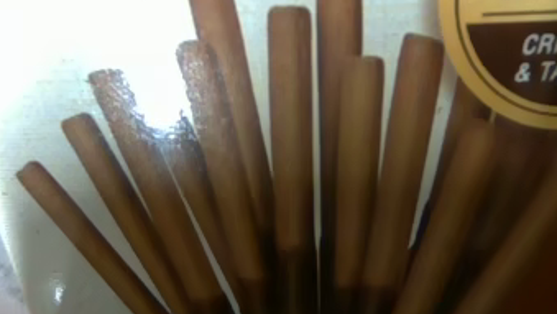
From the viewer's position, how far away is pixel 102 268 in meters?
0.063

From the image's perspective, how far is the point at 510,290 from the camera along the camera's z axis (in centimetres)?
5.6

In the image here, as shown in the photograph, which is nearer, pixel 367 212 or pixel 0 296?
pixel 367 212

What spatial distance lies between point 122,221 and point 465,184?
0.037 metres

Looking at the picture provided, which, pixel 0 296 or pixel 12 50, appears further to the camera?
pixel 0 296

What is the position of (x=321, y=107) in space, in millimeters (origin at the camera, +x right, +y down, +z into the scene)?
(4, -5, 51)

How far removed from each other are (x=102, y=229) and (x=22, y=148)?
12 millimetres

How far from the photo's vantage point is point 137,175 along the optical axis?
0.058 metres

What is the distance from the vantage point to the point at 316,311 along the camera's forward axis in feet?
0.197

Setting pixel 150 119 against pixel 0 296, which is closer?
pixel 150 119

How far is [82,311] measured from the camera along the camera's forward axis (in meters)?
0.065

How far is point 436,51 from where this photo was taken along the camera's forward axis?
0.156 feet

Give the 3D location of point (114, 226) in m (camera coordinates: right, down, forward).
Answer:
(-0.018, 0.008, 0.060)

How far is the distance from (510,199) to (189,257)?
3.5 cm

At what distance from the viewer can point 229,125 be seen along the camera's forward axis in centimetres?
5.4

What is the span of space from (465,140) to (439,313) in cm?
2.1

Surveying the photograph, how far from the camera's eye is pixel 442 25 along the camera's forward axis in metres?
0.047

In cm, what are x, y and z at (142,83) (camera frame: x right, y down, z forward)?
(-1.3, -0.7, 5.3)

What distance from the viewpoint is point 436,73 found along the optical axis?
4.8cm
